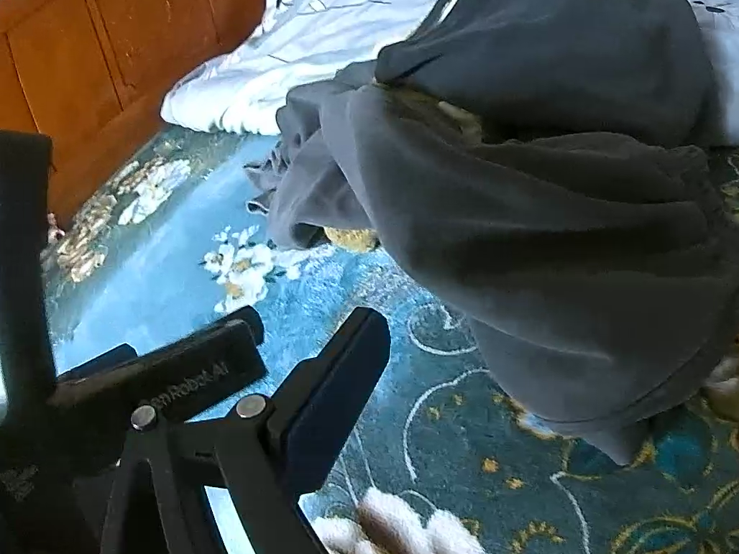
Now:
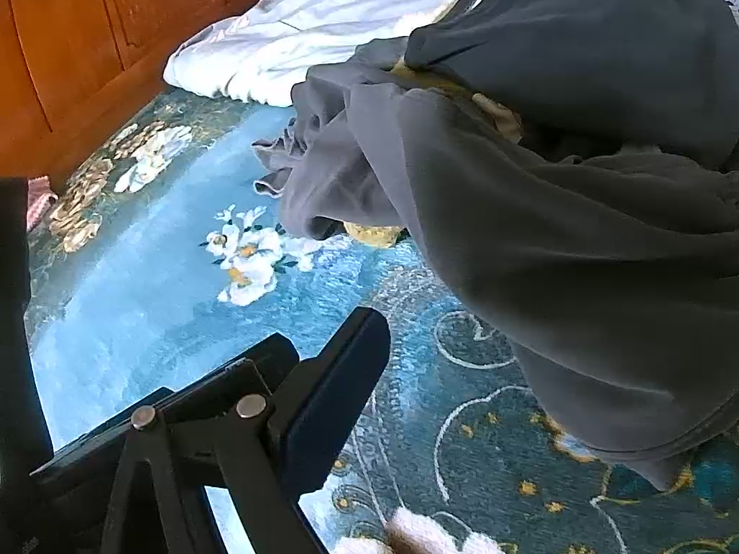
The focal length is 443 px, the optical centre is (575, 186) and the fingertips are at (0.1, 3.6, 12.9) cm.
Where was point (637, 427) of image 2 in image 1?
[589, 394]
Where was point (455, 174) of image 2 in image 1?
[397, 160]
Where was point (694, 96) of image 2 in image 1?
[646, 84]
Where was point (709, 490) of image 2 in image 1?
[673, 464]
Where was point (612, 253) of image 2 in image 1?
[551, 225]
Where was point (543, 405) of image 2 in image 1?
[506, 385]
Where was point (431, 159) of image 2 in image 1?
[377, 144]
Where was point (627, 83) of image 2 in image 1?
[576, 75]
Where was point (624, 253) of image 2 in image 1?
[563, 224]
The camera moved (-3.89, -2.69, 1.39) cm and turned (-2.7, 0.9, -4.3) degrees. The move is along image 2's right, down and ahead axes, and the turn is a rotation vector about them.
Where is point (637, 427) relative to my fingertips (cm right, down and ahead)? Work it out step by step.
Same point in image 1: (589, 394)
Lens distortion: too large to triangulate
Estimated depth: about 20.3 cm
Right of the camera: about 3.2 cm
Down from the camera: about 12.5 cm
Offset = (right, down, depth) - fingertips = (3.2, 12.5, 20.3) - (0.1, 3.6, 12.9) = (3.1, 8.9, 7.4) cm
Between the fingers? no
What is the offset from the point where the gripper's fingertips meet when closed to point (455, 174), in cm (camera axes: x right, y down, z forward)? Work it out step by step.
Same point in image 1: (397, 160)
Lens distortion: too large to triangulate
Estimated depth: about 19.4 cm
Right of the camera = (x - centre x) * depth / focal length = (455 - 575) * 19.4 / 443 = -5.3 cm
Down from the camera = (y - centre y) * depth / focal length = (174 - 186) * 19.4 / 443 = -0.5 cm
Offset = (right, down, depth) - fingertips = (-5.3, -0.5, 19.4) - (0.1, 3.6, 12.9) = (-5.4, -4.1, 6.5) cm
Between the fingers? no
